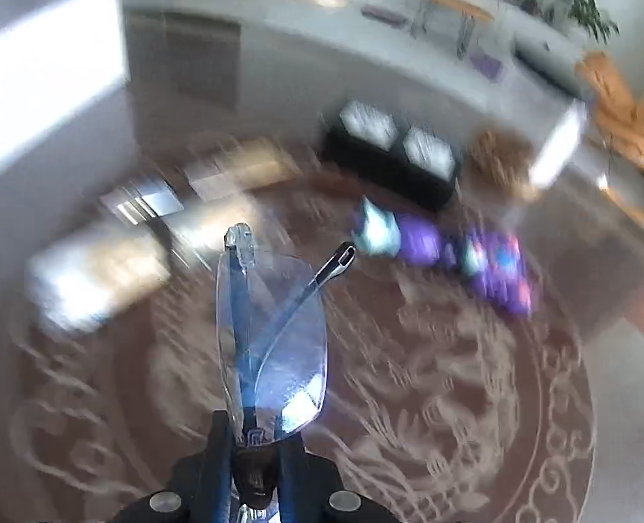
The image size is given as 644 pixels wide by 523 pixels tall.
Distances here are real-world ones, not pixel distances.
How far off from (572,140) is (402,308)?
0.232 m

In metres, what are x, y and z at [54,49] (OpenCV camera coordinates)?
(-0.199, -0.182, 0.238)

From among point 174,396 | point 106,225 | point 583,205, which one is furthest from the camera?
point 583,205

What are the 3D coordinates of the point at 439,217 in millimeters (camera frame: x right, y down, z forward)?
(88, -34, 292)

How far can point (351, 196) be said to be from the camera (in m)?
0.289

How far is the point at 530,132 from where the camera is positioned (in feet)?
0.996

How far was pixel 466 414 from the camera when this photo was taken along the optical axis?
20.7cm

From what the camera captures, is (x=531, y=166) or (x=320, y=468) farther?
(x=531, y=166)

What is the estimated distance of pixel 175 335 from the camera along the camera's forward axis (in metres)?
0.199

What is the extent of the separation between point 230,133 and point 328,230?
122mm

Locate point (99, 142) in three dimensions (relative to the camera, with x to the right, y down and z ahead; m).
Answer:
(-0.175, -0.105, 0.284)

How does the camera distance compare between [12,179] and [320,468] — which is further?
[12,179]

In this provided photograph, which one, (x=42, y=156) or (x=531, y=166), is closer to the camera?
(x=42, y=156)

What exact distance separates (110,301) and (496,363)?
0.741 feet

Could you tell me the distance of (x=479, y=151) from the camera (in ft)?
1.145

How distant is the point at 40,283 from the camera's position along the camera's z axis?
16.6 centimetres

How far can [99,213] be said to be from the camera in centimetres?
23.8

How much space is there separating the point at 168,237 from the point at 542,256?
0.941 ft

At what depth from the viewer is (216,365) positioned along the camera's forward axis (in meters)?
0.194

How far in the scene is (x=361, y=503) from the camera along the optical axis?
0.241ft

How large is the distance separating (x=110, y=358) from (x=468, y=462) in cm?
20.1

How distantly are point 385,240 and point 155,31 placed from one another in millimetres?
439

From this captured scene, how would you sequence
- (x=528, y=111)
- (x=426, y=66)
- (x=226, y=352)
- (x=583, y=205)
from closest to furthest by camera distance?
(x=226, y=352) → (x=528, y=111) → (x=583, y=205) → (x=426, y=66)
